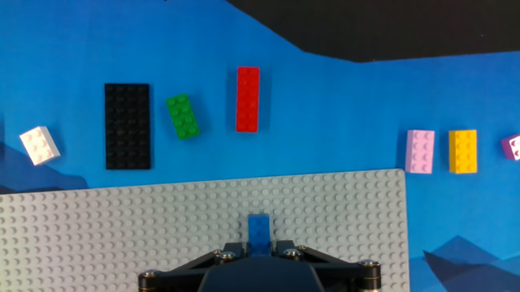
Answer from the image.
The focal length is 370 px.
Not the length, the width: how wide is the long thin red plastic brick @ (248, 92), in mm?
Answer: 16 mm
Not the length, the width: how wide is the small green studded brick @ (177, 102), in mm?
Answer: 15 mm
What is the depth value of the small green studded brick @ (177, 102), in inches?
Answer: 10.7 in
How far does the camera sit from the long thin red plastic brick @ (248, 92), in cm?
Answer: 27.3 cm
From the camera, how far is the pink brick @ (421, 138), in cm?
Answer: 27.6 cm
